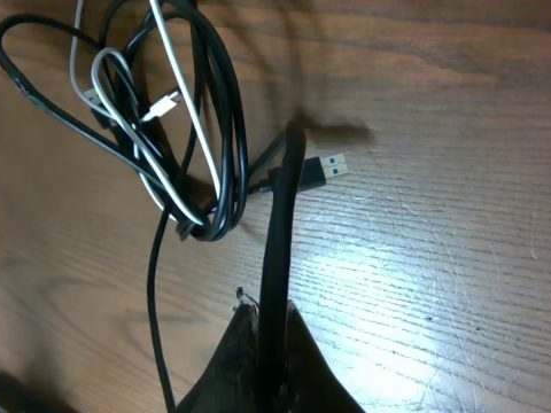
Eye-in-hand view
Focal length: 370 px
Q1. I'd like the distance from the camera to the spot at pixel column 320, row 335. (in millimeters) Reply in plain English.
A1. The distance between the lens and the spot at pixel column 320, row 335 is 251 mm.

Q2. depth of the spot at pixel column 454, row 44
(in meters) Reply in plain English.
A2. The depth of the spot at pixel column 454, row 44 is 0.176 m.

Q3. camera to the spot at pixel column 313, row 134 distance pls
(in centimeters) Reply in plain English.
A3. The estimated depth of the spot at pixel column 313, row 134 from the camera is 21.5 cm.

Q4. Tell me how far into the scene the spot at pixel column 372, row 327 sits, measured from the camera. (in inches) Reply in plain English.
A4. The distance from the camera to the spot at pixel column 372, row 327 is 9.2 in.

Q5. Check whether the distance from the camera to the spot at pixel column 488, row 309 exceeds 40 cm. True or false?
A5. false

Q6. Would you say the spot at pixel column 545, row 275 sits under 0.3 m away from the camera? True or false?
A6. true

